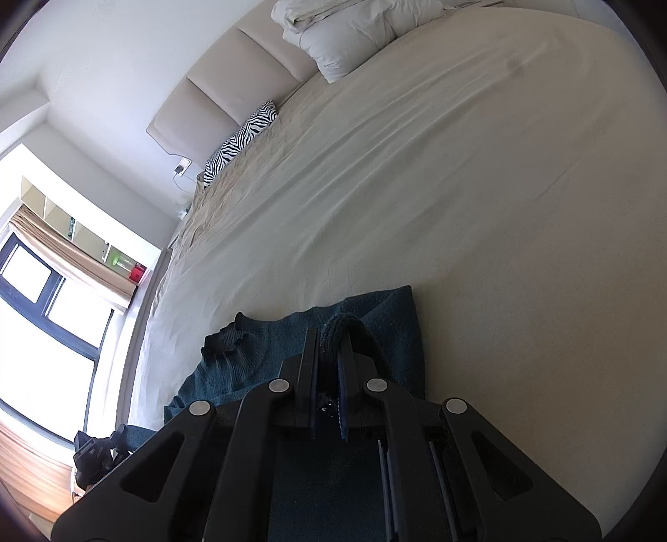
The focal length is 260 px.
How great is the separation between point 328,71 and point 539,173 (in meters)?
0.92

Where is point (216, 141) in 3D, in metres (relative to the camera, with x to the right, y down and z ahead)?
(-0.752, -0.869, 1.472)

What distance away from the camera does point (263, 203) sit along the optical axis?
0.54 m

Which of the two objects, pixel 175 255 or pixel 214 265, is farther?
pixel 175 255

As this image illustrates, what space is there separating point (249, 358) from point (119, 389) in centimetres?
144.7

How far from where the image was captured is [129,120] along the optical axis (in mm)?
1343

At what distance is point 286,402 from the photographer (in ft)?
0.24

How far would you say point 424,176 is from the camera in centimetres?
26.1

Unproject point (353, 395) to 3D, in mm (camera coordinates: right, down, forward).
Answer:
(8, 39, 74)

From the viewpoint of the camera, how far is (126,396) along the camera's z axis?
102.2 centimetres

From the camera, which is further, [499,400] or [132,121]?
[132,121]

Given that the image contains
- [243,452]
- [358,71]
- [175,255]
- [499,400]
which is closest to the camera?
[243,452]

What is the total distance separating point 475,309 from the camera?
0.540 feet

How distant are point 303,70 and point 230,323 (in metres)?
1.48

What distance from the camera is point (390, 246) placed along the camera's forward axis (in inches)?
9.77

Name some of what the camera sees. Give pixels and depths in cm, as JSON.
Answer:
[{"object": "dark teal sweater", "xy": [292, 346], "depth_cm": 25.8}, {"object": "bed", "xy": [480, 209], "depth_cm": 19.7}]

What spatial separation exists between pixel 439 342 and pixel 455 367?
23 mm

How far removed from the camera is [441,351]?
16.7 centimetres
